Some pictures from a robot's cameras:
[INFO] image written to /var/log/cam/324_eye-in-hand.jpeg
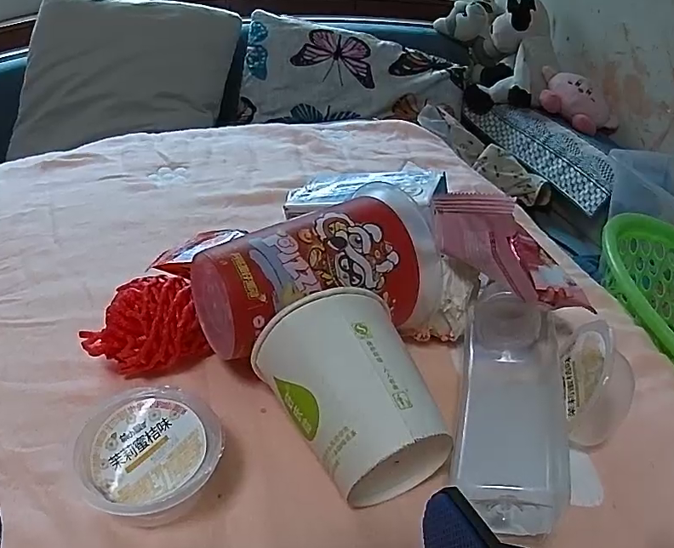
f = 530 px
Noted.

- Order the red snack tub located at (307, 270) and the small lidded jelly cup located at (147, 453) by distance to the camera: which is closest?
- the small lidded jelly cup
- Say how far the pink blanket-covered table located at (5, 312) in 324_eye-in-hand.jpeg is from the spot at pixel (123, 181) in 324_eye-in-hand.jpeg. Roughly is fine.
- 22 cm
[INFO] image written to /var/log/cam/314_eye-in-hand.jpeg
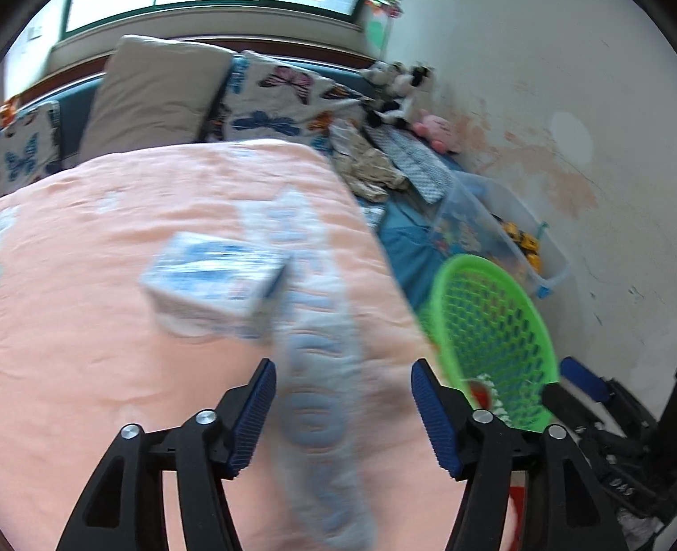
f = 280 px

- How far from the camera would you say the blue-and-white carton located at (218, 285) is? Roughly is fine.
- Estimated at 17 cm.
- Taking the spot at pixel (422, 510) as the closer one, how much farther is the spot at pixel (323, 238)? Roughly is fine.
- I'd say 16 cm.
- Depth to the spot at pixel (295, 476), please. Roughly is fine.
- Looks like 16 cm.
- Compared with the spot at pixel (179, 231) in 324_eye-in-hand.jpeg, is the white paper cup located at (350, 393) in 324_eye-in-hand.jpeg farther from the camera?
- no
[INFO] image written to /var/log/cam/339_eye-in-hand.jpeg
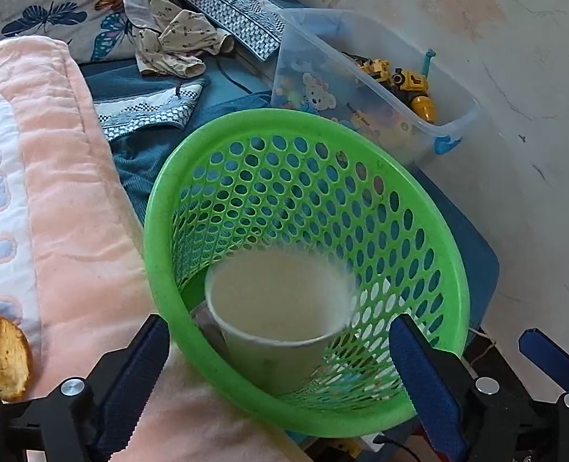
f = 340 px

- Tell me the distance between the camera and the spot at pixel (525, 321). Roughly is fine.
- That's 77 cm.
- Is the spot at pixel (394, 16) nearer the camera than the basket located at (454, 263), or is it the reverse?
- The basket located at (454, 263) is closest.
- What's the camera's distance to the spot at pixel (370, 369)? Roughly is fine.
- Depth: 29 cm.
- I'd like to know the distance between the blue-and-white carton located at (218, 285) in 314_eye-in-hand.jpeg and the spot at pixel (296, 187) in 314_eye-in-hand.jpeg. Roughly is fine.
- My estimate is 23 cm.
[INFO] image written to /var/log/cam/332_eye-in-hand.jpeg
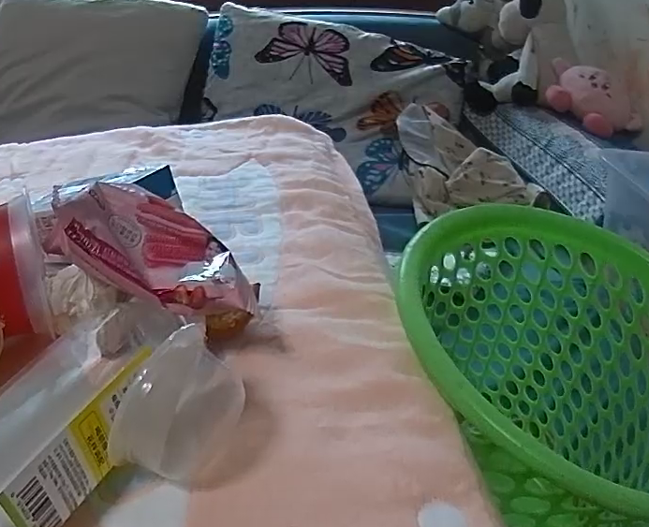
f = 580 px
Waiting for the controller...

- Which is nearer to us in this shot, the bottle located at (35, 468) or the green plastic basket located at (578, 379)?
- The bottle, by the look of it.
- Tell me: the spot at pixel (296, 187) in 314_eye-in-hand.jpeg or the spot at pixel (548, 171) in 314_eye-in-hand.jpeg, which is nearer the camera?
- The spot at pixel (296, 187) in 314_eye-in-hand.jpeg is the nearer one.
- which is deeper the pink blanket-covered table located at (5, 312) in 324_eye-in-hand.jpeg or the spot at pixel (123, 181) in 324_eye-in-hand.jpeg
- The more distant is the spot at pixel (123, 181) in 324_eye-in-hand.jpeg.
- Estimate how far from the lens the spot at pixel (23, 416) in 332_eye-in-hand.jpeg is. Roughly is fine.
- The spot at pixel (23, 416) in 332_eye-in-hand.jpeg sits about 20 cm away.
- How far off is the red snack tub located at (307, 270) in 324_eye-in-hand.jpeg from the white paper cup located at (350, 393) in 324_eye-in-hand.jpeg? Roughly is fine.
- They're about 7 cm apart.
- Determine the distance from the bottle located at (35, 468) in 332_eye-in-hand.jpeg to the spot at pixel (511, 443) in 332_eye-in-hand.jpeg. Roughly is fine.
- Estimated: 20 cm.
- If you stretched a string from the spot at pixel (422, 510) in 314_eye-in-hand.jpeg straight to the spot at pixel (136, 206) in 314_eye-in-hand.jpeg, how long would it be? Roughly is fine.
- About 44 cm.
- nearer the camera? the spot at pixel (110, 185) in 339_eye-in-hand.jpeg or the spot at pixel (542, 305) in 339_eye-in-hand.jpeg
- The spot at pixel (110, 185) in 339_eye-in-hand.jpeg is in front.
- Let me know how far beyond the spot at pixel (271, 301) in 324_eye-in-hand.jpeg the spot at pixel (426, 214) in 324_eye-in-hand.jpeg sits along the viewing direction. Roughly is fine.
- It's 5 cm farther away.
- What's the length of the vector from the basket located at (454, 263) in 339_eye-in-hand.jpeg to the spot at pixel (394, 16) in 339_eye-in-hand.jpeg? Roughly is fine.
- Around 74 cm.
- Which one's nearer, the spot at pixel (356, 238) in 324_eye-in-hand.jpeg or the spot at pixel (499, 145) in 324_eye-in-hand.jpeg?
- The spot at pixel (356, 238) in 324_eye-in-hand.jpeg is in front.
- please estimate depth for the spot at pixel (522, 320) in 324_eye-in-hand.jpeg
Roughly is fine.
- I'd say 29 cm.
